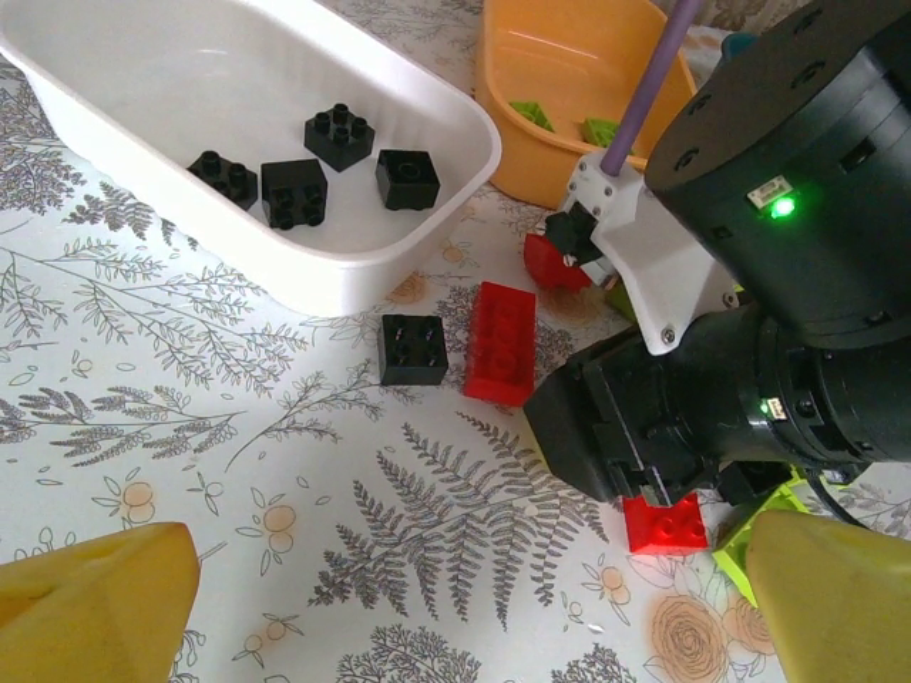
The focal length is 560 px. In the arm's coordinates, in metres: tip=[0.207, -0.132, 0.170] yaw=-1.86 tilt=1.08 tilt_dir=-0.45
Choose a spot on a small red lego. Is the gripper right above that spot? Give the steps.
Small red lego: at (665, 525)
Spot straight below the gripper: (357, 648)
Gap right in the image ≈ 0.136 m
Gap up in the image ≈ 0.051 m
Image right, in the arm's axes = (cos(yaw), sin(yaw)) = (cos(-1.86), sin(-1.86)) = (-0.285, -0.958)
Image up, in the arm's axes = (-sin(yaw), cos(yaw)) = (0.958, -0.285)
Move = gap right × image right + gap up × image up = 0.136 × (-0.285, -0.958) + 0.051 × (0.958, -0.285) = (0.010, -0.145) m
Goal = tip + move = (0.207, -0.132) + (0.010, -0.145) = (0.217, -0.277) m
Length of the move = √(0.010² + (-0.145)²) = 0.145 m
Lined up (within 0.02 m)? 0.145 ≥ 0.02, so no
